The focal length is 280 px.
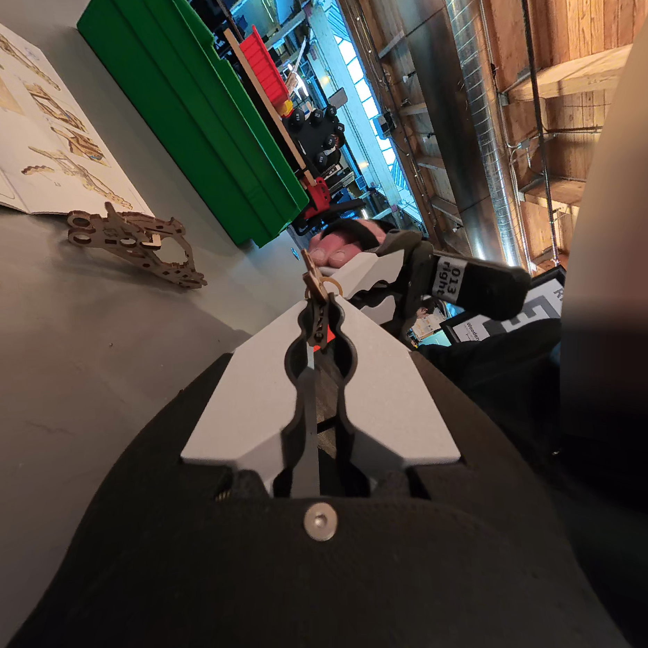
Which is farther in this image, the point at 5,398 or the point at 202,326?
the point at 202,326

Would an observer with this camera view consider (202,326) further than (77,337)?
Yes

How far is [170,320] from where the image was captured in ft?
0.689

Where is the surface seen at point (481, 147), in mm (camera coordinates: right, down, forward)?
(1944, -2185, 3500)

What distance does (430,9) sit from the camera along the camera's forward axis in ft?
10.342

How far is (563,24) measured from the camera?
9.009 feet

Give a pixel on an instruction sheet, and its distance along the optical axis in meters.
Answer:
(32,120), 0.180 meters

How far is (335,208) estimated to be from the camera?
8.300 feet

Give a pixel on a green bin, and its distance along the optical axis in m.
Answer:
(191,113), 0.319 m

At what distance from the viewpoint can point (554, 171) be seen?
12.109 feet

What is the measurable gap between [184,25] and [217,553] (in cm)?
43.0

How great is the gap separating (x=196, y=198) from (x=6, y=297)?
0.867ft

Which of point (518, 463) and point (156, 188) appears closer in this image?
point (518, 463)

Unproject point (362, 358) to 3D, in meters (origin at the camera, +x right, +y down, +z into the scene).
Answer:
(0.013, 0.011, 0.091)

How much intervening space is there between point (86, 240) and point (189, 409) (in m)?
0.167

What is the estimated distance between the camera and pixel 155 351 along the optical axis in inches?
7.24

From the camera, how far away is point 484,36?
9.456 feet

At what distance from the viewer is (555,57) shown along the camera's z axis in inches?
117.30

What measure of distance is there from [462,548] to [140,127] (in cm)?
43.6
